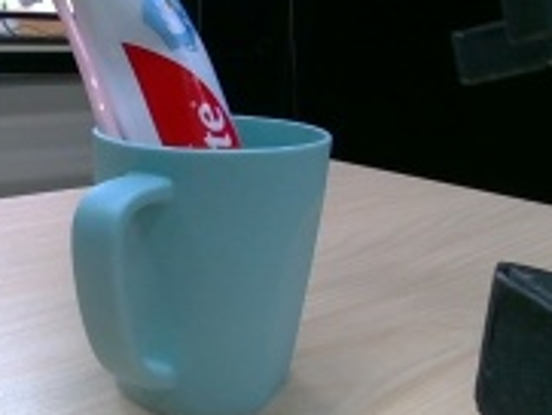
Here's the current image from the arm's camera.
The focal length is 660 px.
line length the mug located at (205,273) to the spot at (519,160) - 114.9 centimeters
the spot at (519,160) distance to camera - 126.8 centimeters
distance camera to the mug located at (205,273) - 21.4 centimeters
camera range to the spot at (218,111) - 24.6 centimeters
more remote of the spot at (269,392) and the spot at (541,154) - the spot at (541,154)
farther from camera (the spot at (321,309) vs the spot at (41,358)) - the spot at (321,309)
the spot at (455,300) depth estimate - 37.6 centimeters
